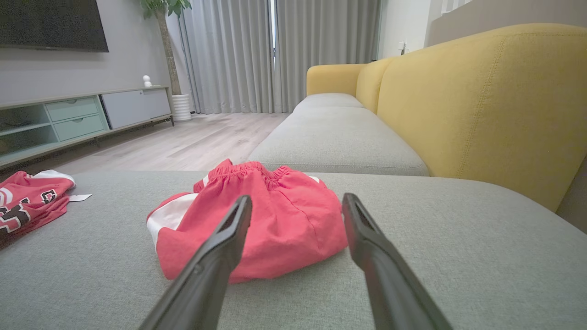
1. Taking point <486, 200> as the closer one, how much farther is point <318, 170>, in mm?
Roughly 279 millimeters farther from the camera.
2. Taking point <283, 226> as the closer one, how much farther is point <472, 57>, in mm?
Roughly 304 millimeters farther from the camera.
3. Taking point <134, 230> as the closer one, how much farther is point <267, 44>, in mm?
Roughly 3069 millimeters farther from the camera.
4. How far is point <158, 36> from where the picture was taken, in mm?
About 3024 millimeters.
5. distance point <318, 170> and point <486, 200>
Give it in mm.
385 millimeters or so.
